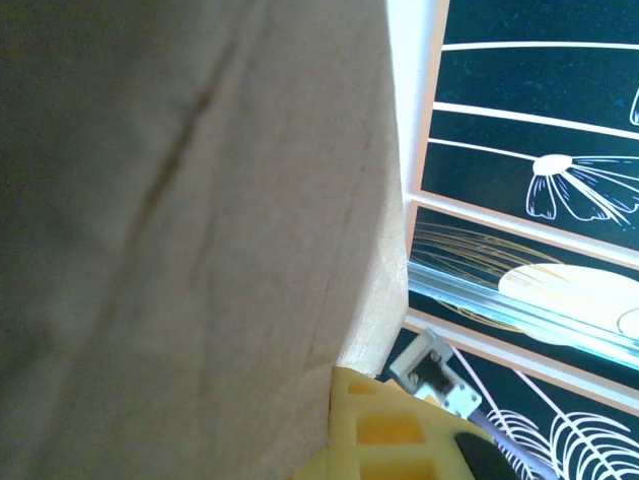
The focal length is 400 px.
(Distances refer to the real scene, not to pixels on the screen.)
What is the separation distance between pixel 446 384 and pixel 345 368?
0.179 metres

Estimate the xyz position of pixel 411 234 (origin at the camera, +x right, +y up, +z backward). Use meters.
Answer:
(0.160, 0.009, -0.700)

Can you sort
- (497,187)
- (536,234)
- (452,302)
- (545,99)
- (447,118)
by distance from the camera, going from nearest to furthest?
(545,99) → (447,118) → (497,187) → (536,234) → (452,302)

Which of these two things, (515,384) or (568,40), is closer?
(568,40)

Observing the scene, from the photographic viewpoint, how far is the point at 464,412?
0.233 meters

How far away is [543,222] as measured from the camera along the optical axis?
0.520 meters

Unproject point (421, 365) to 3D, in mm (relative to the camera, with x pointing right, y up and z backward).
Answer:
(64, -79, -251)

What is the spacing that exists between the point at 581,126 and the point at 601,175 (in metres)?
0.073

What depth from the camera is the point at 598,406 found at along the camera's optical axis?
679 millimetres

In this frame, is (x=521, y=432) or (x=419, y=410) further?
(x=521, y=432)

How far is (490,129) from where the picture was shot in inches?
16.63

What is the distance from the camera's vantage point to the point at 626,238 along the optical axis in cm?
48.2

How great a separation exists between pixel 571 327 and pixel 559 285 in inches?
5.46

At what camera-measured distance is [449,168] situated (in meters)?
0.504

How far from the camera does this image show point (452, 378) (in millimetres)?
244

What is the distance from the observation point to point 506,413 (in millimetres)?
693

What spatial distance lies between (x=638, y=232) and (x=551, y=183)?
0.124 metres

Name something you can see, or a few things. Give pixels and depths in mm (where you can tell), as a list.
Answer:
- dark teal floral wall panel [544, 96]: 364 mm
- cardboard [178, 249]
